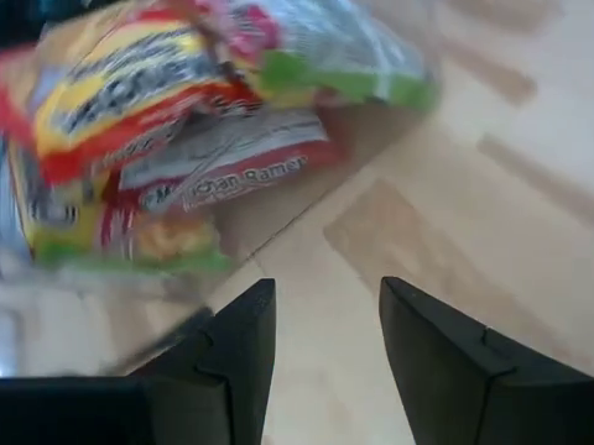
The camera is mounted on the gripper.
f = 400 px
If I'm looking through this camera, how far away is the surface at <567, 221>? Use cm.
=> ~17.3 centimeters
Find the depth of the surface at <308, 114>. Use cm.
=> ~22.8 centimeters
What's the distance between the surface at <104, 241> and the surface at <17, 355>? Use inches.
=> ~8.4 inches
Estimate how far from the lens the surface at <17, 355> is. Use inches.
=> ~13.5 inches
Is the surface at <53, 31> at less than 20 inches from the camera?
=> yes
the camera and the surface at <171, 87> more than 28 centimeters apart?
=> no
